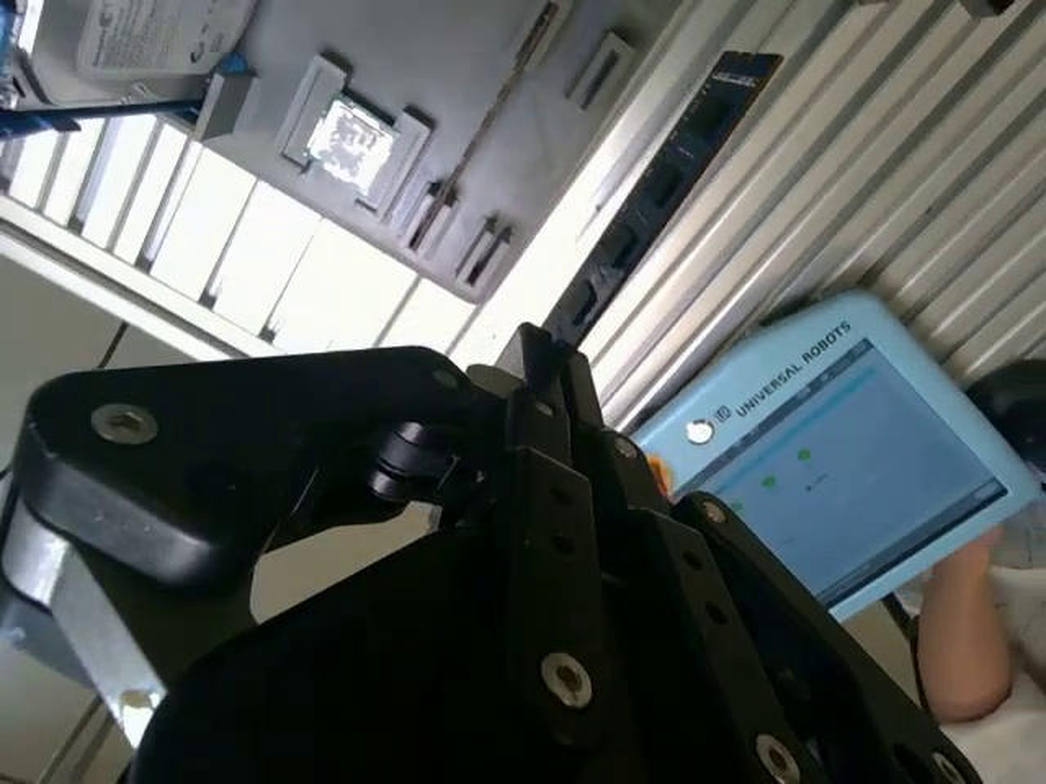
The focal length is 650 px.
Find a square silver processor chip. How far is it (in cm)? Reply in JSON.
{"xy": [350, 142], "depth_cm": 32.6}
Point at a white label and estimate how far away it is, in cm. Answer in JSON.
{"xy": [136, 40], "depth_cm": 23.0}
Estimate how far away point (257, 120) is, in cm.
33.0
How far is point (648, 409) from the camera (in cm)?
41.9
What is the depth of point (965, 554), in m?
0.716
